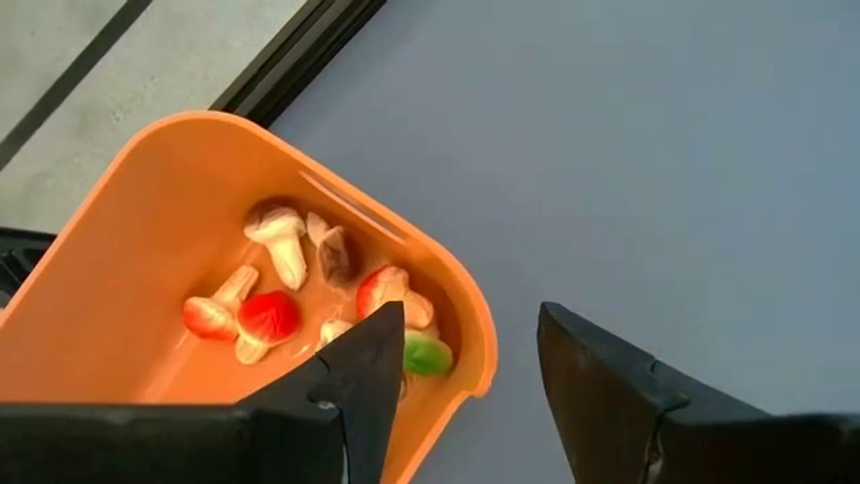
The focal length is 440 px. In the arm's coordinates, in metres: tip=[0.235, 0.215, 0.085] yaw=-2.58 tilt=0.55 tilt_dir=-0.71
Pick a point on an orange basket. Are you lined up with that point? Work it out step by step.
Orange basket: pixel (160, 188)
Spot straight below the gripper: (479, 323)
Error right in the picture ≈ -0.119 m
Error up in the picture ≈ 0.050 m
Picture right, in the arm's axes = (cos(yaw), sin(yaw)) = (cos(-2.58), sin(-2.58)) = (-0.846, -0.533)
Picture up, in the arm's axes = (-sin(yaw), cos(yaw)) = (0.533, -0.846)
Move = error right × picture right + error up × picture up = -0.119 × (-0.846, -0.533) + 0.050 × (0.533, -0.846) = (0.127, 0.021) m
New position = tip + move = (0.235, 0.215) + (0.127, 0.021) = (0.362, 0.236) m
Length of the move = √(0.127² + 0.021²) = 0.129 m
Lined up (within 0.02 m)? 0.129 ≥ 0.02, so no
